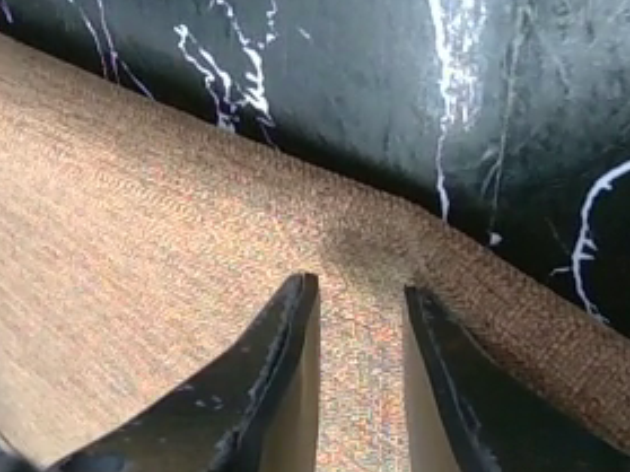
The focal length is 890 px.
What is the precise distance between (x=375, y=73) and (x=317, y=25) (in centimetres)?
1.3

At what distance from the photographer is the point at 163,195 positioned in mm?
180

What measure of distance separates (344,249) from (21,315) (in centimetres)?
19.5

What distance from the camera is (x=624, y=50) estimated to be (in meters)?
0.103

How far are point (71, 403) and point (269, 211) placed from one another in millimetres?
189

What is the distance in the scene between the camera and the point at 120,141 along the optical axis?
185 mm

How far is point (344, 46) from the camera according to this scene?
137 millimetres

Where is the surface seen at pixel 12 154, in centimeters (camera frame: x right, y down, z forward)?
(-7.7, -2.1, 23.0)

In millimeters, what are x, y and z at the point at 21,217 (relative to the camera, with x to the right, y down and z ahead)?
(-85, -6, 262)

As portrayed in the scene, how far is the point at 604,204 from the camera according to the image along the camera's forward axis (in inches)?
4.53

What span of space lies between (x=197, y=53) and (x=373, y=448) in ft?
0.274

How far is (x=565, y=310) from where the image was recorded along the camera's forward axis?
4.96 inches

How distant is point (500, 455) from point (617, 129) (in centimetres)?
5.0

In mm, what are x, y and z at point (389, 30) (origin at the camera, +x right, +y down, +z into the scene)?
(11, -30, 129)

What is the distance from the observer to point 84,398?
303 mm

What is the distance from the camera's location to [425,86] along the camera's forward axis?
0.422 feet

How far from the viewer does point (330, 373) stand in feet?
0.561
